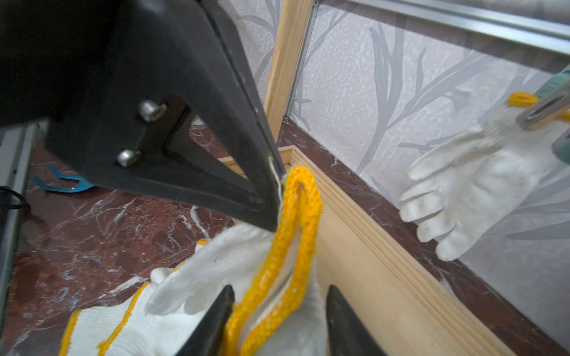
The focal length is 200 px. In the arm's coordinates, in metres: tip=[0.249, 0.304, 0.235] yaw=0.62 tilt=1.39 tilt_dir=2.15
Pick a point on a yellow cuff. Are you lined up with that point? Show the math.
Yellow cuff: pixel (296, 230)
Spot straight below the gripper: (279, 293)
Error right in the image ≈ -0.003 m
Error up in the image ≈ 0.002 m
Image right, in the arm's axes = (cos(yaw), sin(yaw)) = (cos(0.62), sin(0.62)) = (0.814, 0.581)
Image up, in the arm's axes = (-sin(yaw), cos(yaw)) = (-0.581, 0.814)
Move = error right × image right + error up × image up = -0.003 × (0.814, 0.581) + 0.002 × (-0.581, 0.814) = (-0.004, 0.000) m
Target = tip + move = (0.249, 0.304) + (-0.004, 0.000) = (0.245, 0.304) m
Length of the move = √((-0.004)² + 0.000²) = 0.004 m
Lined up (within 0.02 m)? 0.004 < 0.02, so yes
